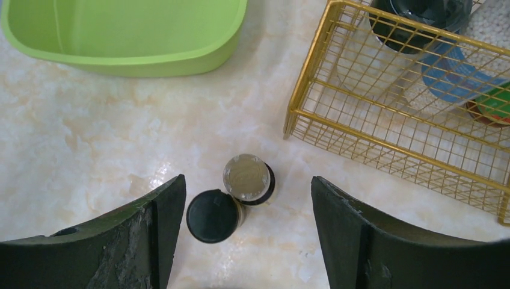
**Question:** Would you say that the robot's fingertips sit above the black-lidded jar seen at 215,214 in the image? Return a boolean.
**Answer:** True.

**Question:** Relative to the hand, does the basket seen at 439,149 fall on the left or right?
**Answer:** I'm going with right.

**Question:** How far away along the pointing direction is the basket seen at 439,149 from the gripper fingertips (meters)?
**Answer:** The basket seen at 439,149 is 0.109 meters ahead.

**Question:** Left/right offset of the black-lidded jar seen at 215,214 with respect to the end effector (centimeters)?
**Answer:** Around 2.7 centimeters to the left.

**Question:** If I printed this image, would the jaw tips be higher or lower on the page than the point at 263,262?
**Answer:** The jaw tips are higher in the image.

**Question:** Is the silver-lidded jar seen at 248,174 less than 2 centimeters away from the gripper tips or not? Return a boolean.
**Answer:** true

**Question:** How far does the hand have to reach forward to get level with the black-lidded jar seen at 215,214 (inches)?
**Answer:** The black-lidded jar seen at 215,214: 0.4 inches.

